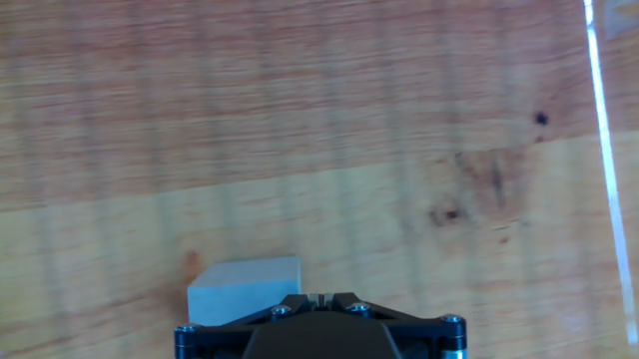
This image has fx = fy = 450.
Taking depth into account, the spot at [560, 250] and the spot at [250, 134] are 0.230 metres apart.
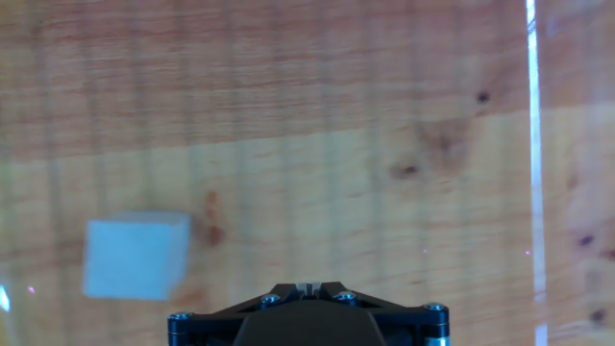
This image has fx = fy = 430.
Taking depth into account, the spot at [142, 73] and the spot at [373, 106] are 0.204 metres apart.
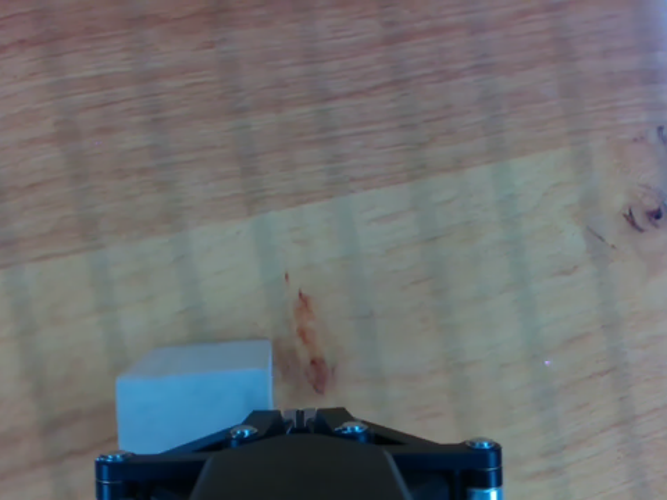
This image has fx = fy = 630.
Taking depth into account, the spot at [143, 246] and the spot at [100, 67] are 0.087 metres apart.
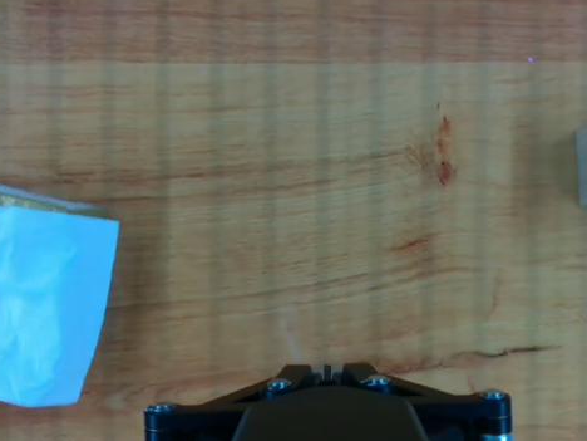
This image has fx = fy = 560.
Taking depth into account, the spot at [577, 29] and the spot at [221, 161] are 0.289 metres apart.
